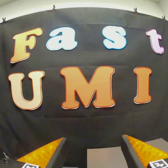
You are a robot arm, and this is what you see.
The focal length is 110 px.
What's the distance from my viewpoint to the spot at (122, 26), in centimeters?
78.8 centimeters or so.
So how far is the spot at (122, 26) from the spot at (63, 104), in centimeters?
I'd say 84.2 centimeters.
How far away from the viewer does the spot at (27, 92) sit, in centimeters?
It's roughly 76.2 centimeters from the lens.
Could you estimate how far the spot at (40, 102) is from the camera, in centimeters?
Estimated at 75.1 centimeters.
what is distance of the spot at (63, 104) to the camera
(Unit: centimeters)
Estimated at 74.2 centimeters.
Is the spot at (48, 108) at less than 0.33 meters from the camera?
No.
